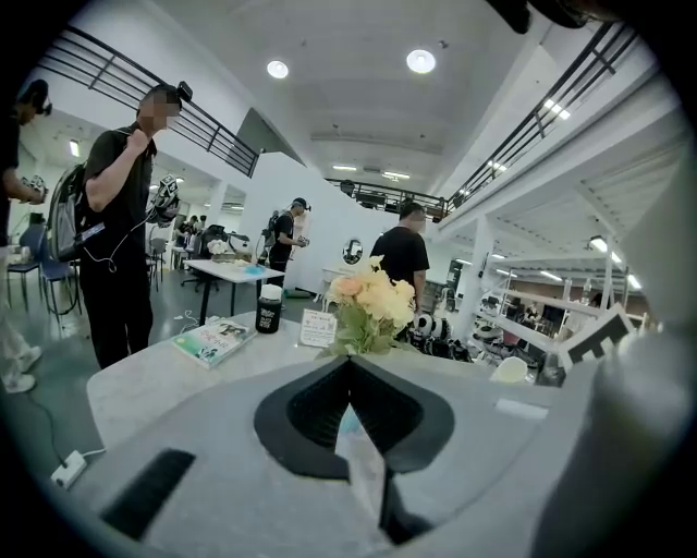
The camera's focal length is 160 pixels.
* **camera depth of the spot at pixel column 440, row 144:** 455.7 centimetres.
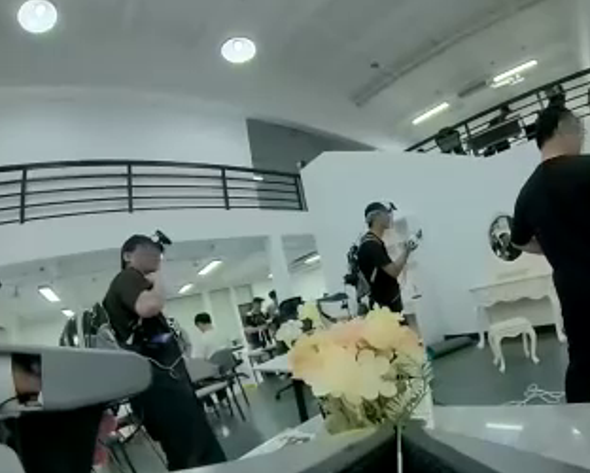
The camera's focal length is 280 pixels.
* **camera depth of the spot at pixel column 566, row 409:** 29.1 centimetres.
